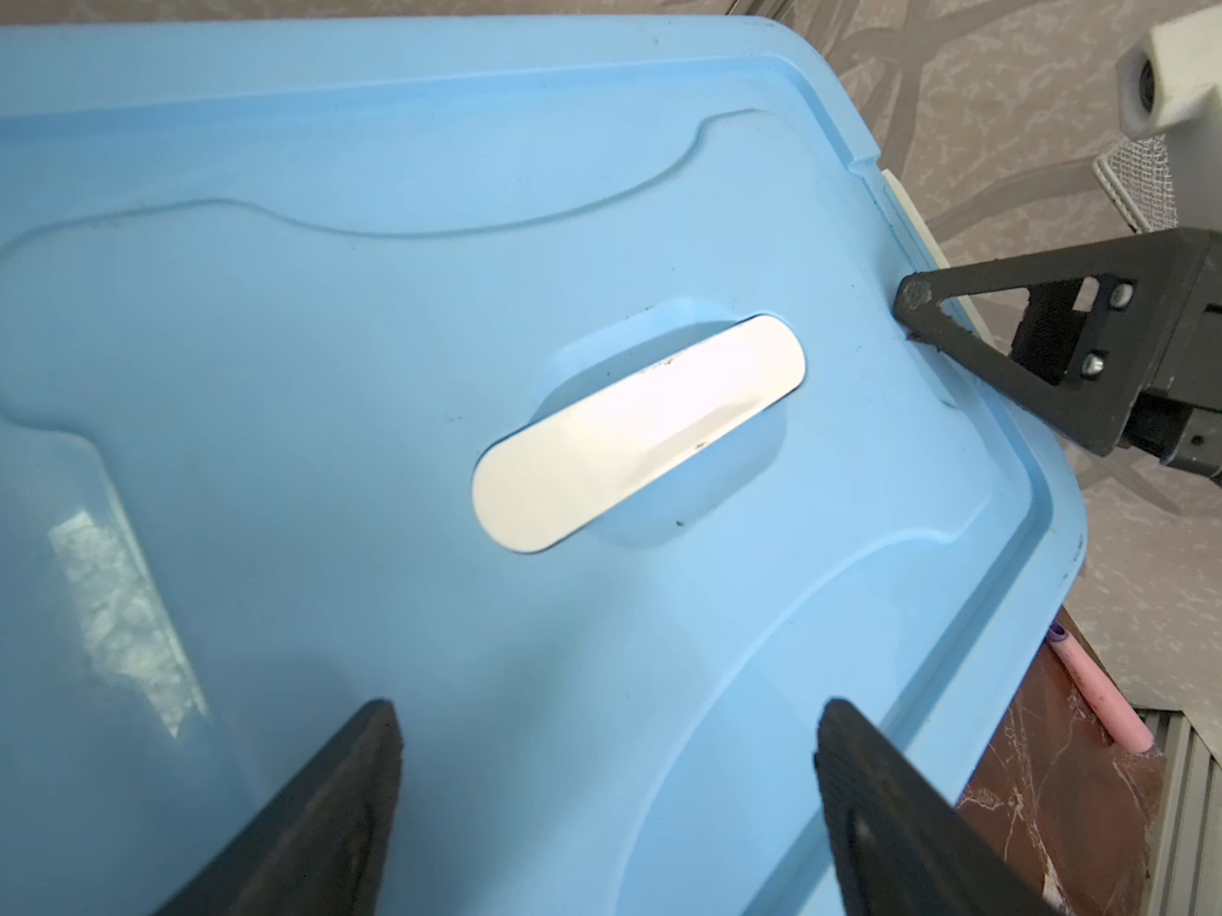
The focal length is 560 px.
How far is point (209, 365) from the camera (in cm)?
10.5
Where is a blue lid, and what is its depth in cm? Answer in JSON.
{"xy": [206, 274], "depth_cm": 11.0}
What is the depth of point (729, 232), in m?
0.18
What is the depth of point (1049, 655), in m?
0.47
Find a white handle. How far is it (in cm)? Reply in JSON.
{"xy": [557, 472], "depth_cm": 12.8}
